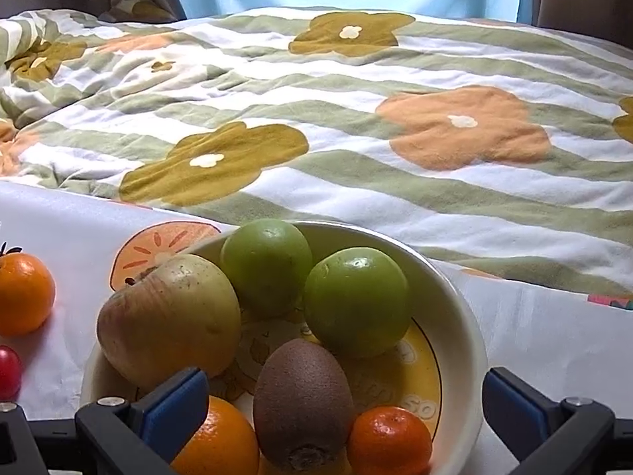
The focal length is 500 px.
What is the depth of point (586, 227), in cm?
57.4
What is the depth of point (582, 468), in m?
0.070
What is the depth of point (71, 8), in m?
1.516
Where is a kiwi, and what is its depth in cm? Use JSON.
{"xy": [303, 401], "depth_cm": 19.8}
